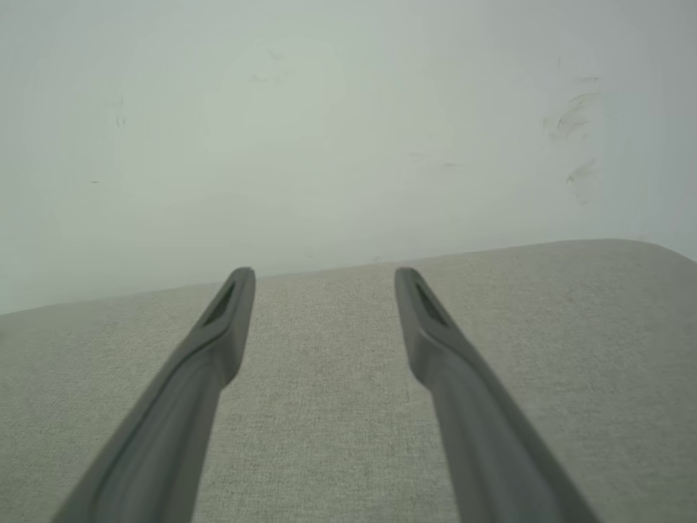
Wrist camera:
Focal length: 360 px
> How far does the point at x=694, y=354 lie from the point of view of this shot?
a. 193 mm
b. 273 mm
b.
> What's the as-the-crow-flies distance from the point at x=561, y=128 to the point at x=467, y=394?
a. 144 mm
b. 303 mm
c. 637 mm
d. 1337 mm
c.
> What's the depth of the point at x=510, y=77 in this frame?
a. 544 mm
b. 308 mm
c. 174 mm
d. 99 mm
a.
